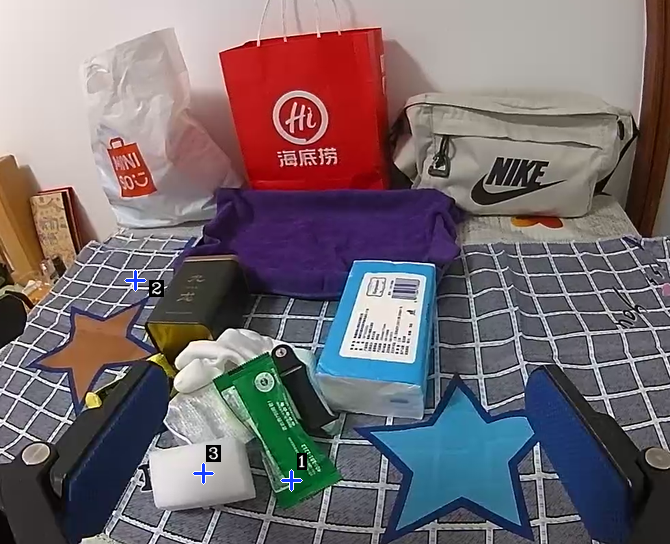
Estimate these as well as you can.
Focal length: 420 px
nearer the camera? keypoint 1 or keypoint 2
Keypoint 1
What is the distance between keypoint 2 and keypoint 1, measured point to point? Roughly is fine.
About 40 centimetres
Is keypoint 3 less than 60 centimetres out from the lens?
Yes
